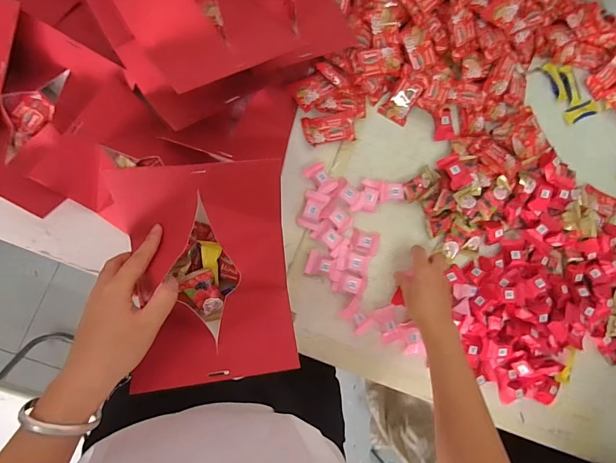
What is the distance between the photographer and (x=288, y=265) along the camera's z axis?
53.3 cm

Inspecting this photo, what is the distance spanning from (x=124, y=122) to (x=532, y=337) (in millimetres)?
669

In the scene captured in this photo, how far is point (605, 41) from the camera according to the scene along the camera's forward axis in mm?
616

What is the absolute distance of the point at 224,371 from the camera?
34.9cm

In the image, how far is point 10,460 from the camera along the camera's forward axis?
257mm

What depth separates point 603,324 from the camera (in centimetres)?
60.2

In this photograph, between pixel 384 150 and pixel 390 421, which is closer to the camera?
pixel 384 150

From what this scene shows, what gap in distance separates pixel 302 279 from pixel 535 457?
1.918 feet

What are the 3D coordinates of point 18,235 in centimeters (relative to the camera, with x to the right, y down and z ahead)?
(-38.0, 0.5, 46.4)

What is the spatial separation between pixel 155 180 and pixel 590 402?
77.7 cm

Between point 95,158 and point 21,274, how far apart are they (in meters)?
0.927

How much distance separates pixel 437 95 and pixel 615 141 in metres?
0.368

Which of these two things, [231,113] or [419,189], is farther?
[419,189]

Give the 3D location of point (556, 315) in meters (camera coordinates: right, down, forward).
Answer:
(0.407, 0.138, 0.583)

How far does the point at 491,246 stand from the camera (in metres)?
0.597

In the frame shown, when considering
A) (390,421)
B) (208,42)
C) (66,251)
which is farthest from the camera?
(390,421)

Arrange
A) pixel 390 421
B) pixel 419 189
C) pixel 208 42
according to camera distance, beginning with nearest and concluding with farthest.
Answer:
1. pixel 208 42
2. pixel 419 189
3. pixel 390 421

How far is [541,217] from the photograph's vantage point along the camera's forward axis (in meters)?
0.578

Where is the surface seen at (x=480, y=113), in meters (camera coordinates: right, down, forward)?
(0.279, -0.191, 0.575)

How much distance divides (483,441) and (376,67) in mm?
493

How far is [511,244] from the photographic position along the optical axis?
579mm

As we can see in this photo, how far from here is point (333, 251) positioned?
533mm

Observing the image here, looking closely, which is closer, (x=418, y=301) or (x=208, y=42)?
(x=208, y=42)
